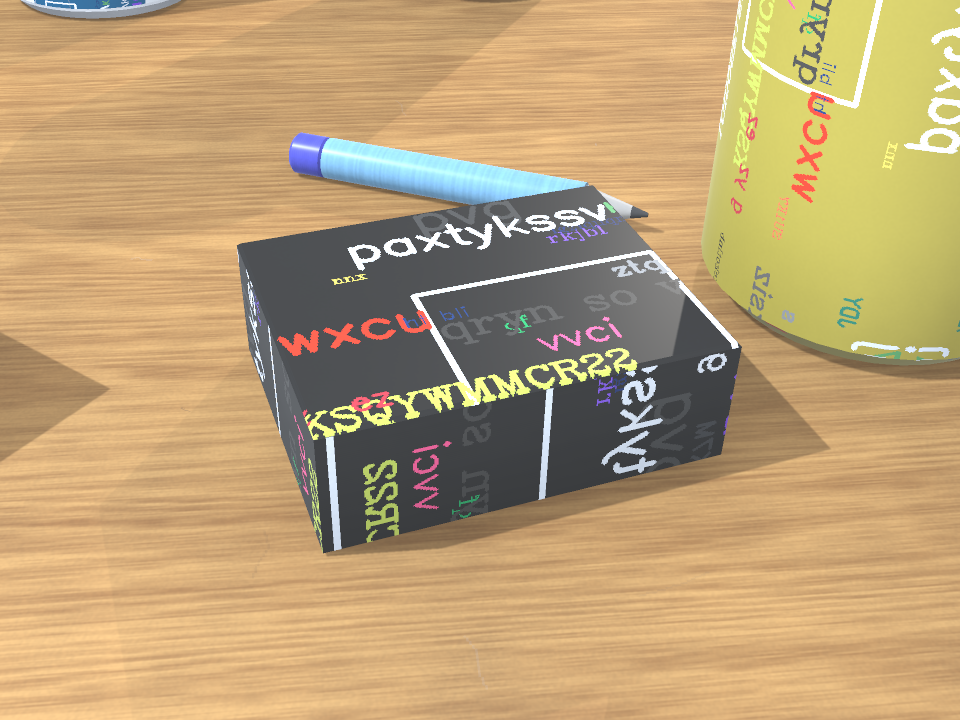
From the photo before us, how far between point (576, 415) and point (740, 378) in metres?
0.061

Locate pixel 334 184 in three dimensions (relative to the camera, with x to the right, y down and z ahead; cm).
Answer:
(-4.2, -5.0, 33.6)

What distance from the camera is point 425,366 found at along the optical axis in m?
0.219

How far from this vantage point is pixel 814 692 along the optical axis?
198mm

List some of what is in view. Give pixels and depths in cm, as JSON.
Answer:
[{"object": "box", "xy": [478, 361], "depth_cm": 22.1}]

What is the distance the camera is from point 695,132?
1.208 ft

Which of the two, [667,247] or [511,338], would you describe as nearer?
[511,338]

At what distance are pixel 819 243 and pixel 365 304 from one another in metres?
0.100

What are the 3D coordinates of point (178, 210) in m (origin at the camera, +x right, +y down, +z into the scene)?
(-0.083, -0.041, 0.322)

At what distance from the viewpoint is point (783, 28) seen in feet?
0.792

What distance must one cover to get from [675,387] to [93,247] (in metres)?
0.163

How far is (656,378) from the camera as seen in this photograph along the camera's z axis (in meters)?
0.224

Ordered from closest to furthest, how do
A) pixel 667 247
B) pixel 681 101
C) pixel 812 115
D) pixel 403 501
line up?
pixel 403 501
pixel 812 115
pixel 667 247
pixel 681 101

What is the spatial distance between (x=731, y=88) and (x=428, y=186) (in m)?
0.092

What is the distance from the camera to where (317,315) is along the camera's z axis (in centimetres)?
23.2

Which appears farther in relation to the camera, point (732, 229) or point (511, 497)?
point (732, 229)

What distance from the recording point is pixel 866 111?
0.235 metres

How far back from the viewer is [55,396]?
0.842 ft
